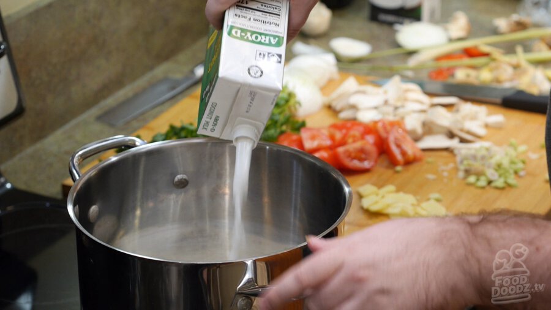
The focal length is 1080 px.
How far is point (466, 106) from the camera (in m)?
1.31
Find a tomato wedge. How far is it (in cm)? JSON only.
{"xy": [354, 133], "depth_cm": 123.6}
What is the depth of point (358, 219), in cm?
114.2
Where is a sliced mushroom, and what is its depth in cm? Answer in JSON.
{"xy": [437, 142], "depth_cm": 126.1}
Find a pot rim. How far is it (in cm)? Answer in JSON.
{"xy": [201, 140], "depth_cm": 97.5}
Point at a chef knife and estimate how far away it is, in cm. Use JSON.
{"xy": [150, 97], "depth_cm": 137.5}
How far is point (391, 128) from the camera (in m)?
1.25
